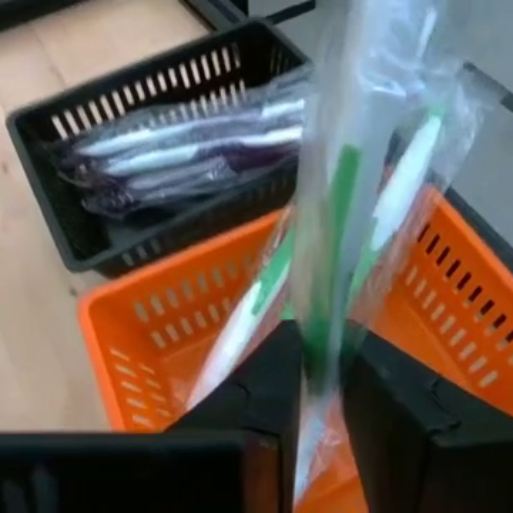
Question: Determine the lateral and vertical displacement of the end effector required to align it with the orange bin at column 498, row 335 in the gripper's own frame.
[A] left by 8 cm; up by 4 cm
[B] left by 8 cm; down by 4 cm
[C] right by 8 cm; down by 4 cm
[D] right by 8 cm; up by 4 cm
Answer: [C]

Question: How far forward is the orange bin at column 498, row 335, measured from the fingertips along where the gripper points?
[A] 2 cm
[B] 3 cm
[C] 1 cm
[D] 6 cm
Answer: [D]

